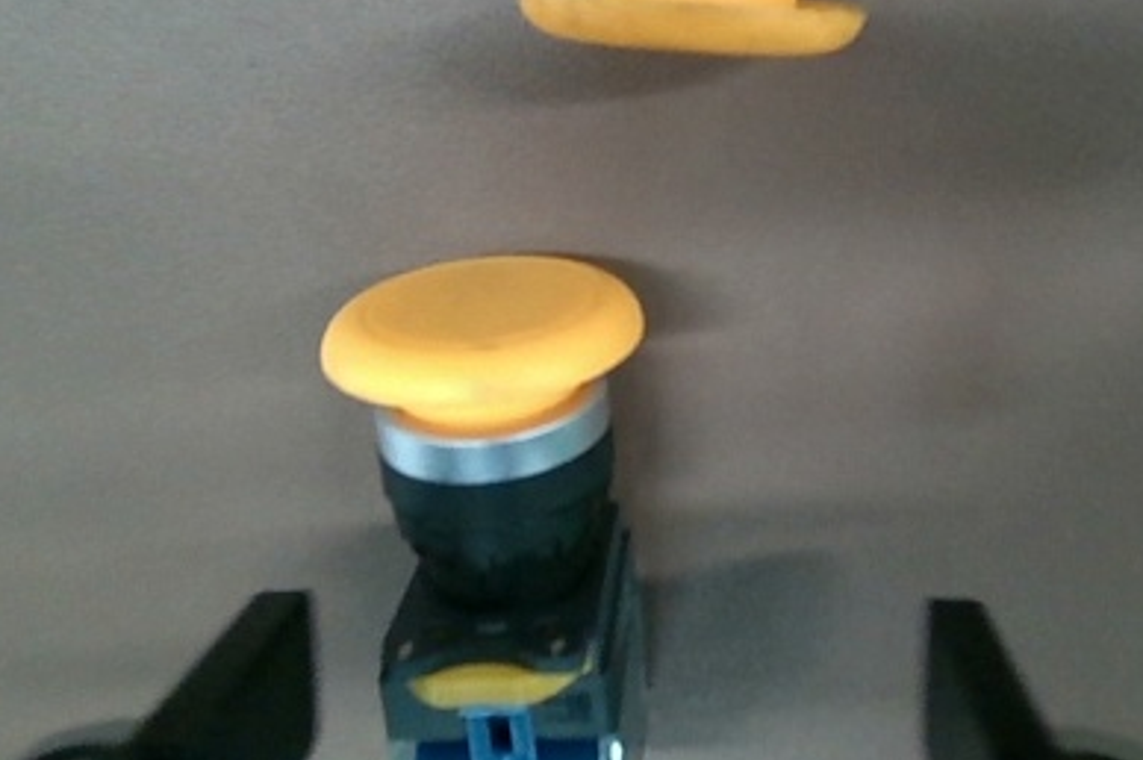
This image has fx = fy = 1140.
Question: Does the yellow-capped button near column 493, row 346 fit in 7.8 centimetres of space side to side? (yes/no)
Answer: Yes.

Question: Compute the depth of the yellow-capped button near column 493, row 346 in camera coordinates.
Answer: The distance between the lens and the yellow-capped button near column 493, row 346 is 12.7 centimetres.

